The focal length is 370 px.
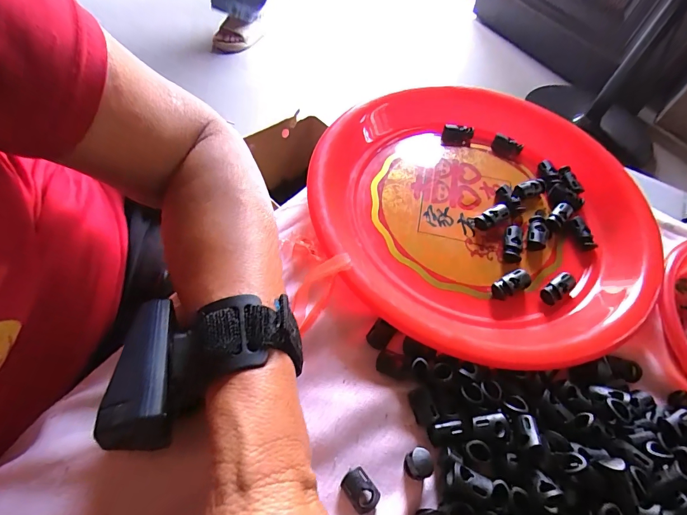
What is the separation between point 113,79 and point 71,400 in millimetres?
174

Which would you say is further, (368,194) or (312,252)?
(368,194)

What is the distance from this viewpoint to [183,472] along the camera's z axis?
0.191 m

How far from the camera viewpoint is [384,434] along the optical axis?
212mm

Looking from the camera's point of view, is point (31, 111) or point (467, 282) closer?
point (31, 111)

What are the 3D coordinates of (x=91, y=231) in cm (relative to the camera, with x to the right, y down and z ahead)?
(-18.2, -1.9, 26.7)

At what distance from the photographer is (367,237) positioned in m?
0.279

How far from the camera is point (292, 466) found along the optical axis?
0.146 m

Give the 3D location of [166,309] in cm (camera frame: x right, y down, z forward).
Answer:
(-9.7, 2.9, 20.3)

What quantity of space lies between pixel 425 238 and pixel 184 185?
6.74 inches

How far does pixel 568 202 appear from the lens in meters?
0.303

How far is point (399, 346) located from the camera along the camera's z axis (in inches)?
9.29

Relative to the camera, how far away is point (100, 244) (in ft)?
0.890

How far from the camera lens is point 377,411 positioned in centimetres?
21.5

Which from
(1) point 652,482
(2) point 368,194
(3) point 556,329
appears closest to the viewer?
(1) point 652,482

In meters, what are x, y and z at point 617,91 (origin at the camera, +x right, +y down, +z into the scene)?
(0.753, -0.455, 1.017)

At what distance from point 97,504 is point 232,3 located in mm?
1321

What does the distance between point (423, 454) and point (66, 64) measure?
0.253m

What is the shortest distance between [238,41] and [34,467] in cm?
126.5

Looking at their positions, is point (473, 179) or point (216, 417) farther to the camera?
point (473, 179)

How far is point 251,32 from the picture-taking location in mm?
1164

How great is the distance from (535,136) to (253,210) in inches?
10.54

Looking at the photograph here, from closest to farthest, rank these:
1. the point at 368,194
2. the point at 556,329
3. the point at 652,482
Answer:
the point at 652,482 < the point at 556,329 < the point at 368,194
